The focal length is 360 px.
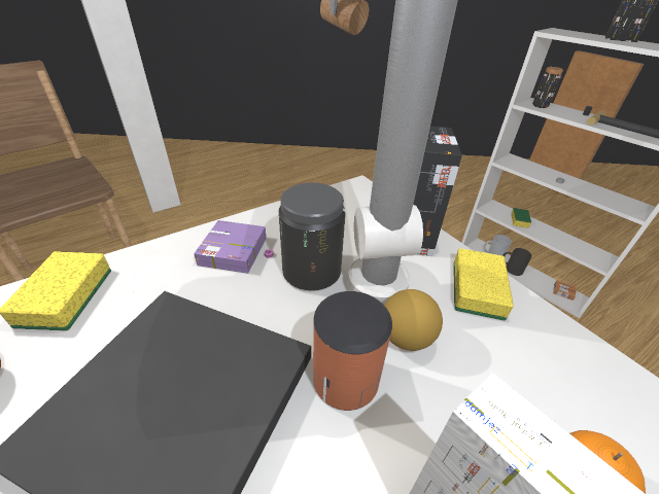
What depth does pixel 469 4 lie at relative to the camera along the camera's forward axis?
2.221 m

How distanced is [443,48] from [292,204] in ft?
0.750

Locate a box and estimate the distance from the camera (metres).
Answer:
(231, 246), 0.538 metres

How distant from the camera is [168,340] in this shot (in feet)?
1.338

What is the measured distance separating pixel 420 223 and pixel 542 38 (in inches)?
52.67

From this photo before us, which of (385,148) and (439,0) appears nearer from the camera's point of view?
(439,0)

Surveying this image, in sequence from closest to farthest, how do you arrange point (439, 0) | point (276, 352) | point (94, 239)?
point (439, 0) < point (276, 352) < point (94, 239)

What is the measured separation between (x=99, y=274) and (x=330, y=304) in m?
0.353

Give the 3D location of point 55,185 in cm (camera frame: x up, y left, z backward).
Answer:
(24.2, 108.3, -141.8)

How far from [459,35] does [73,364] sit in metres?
2.691

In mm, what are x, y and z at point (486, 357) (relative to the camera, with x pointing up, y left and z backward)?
(-134, -190, -434)

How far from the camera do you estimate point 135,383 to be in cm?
36.7

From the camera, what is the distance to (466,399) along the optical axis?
196 millimetres

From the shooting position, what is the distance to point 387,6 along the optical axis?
7.384 feet

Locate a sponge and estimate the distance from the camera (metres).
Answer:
(57, 291), 0.447 metres

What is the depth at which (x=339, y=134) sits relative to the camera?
9.158 feet

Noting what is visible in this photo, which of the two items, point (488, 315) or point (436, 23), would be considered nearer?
point (436, 23)

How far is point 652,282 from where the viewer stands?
5.843 feet

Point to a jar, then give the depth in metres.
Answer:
(311,235), 0.438 metres

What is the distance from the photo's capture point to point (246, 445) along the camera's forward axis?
32.5 cm
